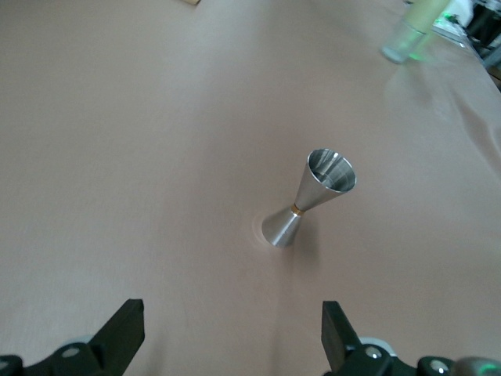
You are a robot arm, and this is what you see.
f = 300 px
In the robot's wrist image, does the tool tip move up or down to aim at the jigger located at (329, 176)?
up

how much further does the gripper need to advance to be level with the jigger located at (329, 176)
about 12.3 cm

Which way is the jigger located at (329, 176) from the gripper, left or right?
right

